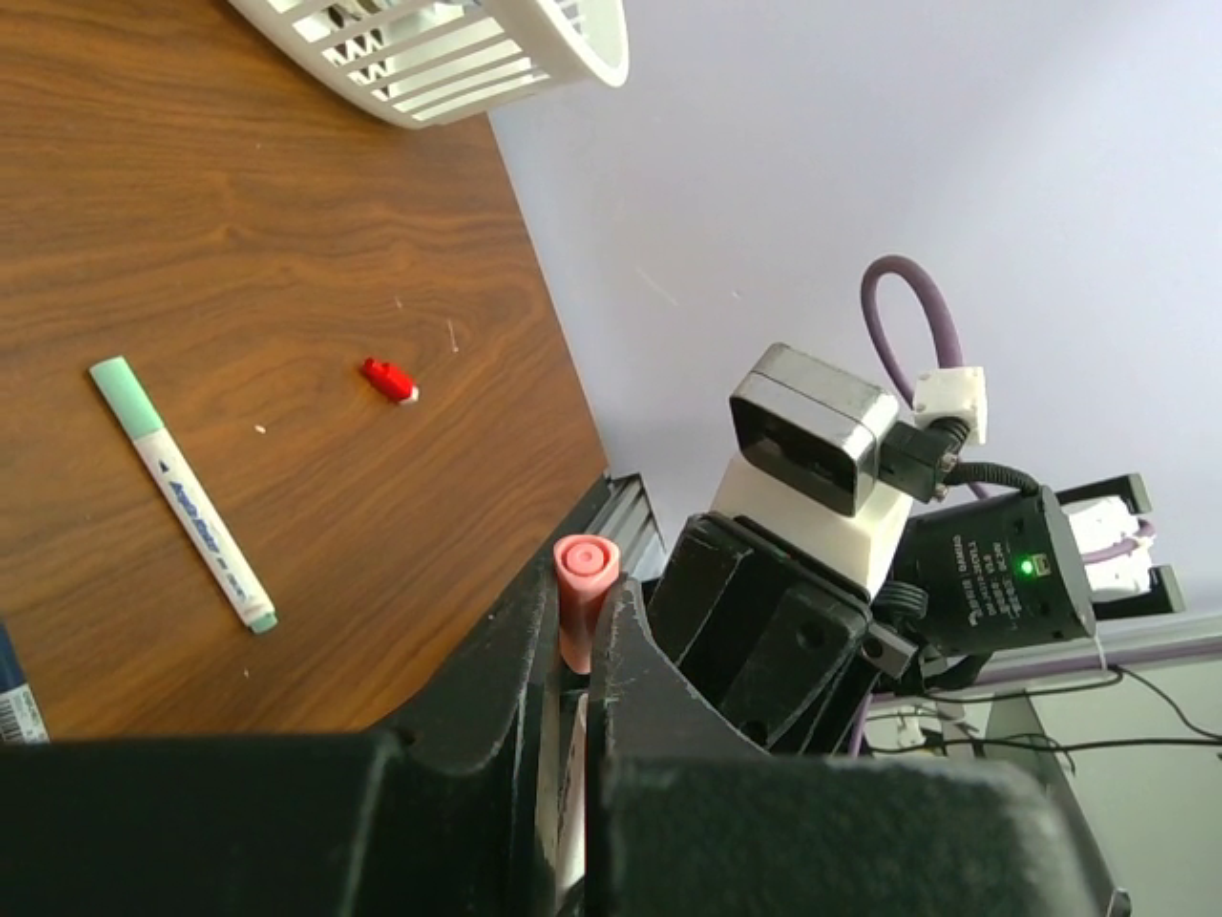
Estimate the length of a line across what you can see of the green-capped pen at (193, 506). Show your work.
Real span ~ 12.2 cm
Edges: (105, 362), (268, 629)
Apparent span = sqrt((268 - 105)**2 + (629 - 362)**2) = 313 px
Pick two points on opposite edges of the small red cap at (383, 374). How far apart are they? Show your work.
Real span ~ 3.9 cm
Edges: (365, 360), (416, 401)
Apparent span = sqrt((416 - 365)**2 + (401 - 360)**2) = 65 px
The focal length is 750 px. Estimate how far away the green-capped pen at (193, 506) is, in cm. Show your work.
Depth = focal length * real span / apparent span = 750 * 12.2 / 313 = 29.2 cm
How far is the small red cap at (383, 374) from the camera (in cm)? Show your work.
Depth = focal length * real span / apparent span = 750 * 3.9 / 65 = 45.0 cm
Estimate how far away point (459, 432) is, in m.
0.518
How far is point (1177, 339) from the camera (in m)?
0.659
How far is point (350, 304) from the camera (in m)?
0.435
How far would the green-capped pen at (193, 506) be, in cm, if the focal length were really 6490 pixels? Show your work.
Depth = focal length * real span / apparent span = 6490 * 12.2 / 313 = 253.0 cm
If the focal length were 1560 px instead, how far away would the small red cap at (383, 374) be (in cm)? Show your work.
Depth = focal length * real span / apparent span = 1560 * 3.9 / 65 = 93.6 cm
